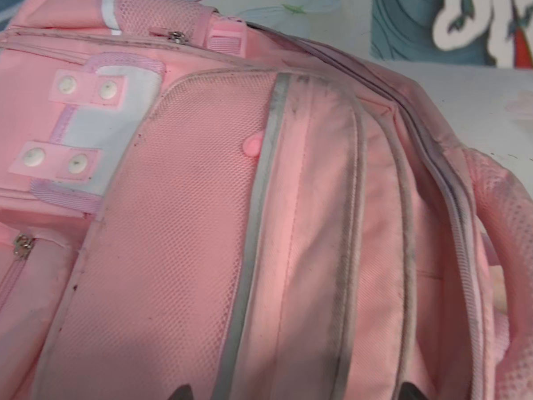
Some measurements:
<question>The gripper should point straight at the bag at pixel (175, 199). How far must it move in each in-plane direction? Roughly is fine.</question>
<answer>left by 64mm, up by 24mm</answer>
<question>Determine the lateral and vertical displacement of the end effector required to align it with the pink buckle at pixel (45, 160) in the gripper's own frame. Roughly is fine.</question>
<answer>left by 166mm, up by 33mm</answer>
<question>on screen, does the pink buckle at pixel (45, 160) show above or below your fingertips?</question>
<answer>above</answer>
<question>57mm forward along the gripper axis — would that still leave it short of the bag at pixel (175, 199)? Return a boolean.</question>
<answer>true</answer>
